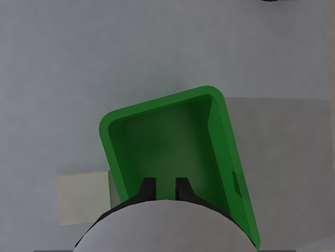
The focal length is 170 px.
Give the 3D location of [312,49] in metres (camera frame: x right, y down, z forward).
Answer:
(0.211, -0.110, 0.252)

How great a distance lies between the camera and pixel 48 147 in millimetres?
220

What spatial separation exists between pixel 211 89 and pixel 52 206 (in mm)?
244

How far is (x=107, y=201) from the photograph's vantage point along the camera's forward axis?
0.221m

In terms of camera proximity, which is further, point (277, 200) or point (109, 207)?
point (277, 200)

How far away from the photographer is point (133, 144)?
0.228m

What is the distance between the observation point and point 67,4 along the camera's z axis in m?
0.215

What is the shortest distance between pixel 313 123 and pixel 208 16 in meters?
0.219

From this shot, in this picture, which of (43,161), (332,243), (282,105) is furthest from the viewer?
(332,243)

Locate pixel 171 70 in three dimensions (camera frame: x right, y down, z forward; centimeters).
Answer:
(0.5, -7.4, 23.2)

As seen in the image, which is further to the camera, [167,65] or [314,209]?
[314,209]

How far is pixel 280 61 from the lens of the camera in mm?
248

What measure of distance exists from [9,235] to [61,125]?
0.511 ft

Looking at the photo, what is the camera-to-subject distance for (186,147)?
0.775 ft

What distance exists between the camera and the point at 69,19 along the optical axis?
216 millimetres

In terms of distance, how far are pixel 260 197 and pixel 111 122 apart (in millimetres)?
239

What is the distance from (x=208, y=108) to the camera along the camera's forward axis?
18.6cm
